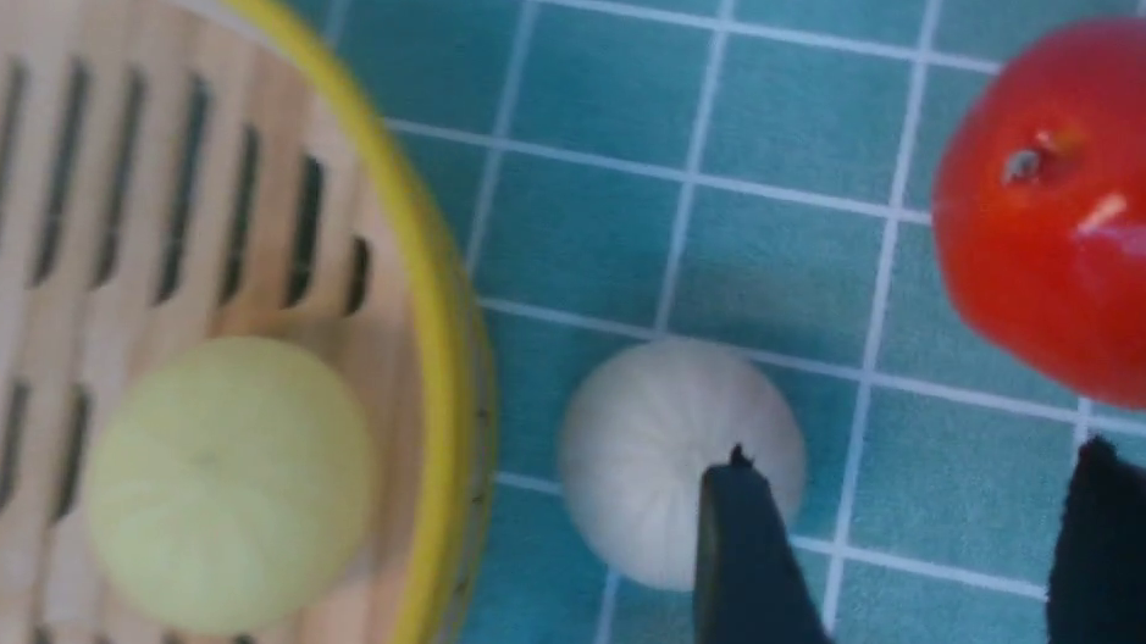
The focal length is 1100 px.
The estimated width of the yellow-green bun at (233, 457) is 5.5 cm.
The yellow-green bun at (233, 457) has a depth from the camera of 20.2 cm.
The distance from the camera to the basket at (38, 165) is 25.2 cm.
